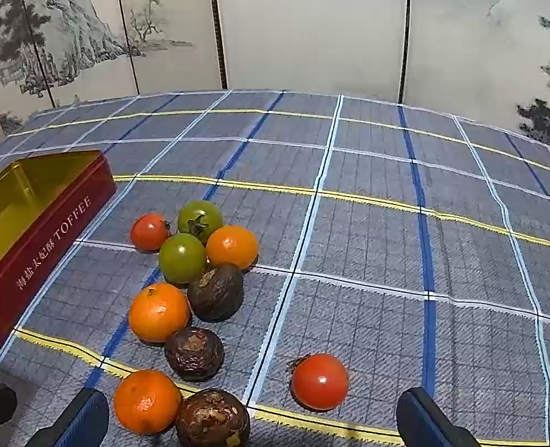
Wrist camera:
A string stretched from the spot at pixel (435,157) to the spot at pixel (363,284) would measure 26 centimetres.
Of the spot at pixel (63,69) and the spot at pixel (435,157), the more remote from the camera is the spot at pixel (63,69).
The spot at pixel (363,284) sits 25 centimetres from the camera.
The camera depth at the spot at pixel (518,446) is 14 centimetres.
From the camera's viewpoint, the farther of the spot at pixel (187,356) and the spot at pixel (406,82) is the spot at pixel (406,82).
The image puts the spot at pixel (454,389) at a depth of 18 centimetres.
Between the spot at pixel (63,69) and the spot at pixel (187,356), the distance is 154 centimetres.
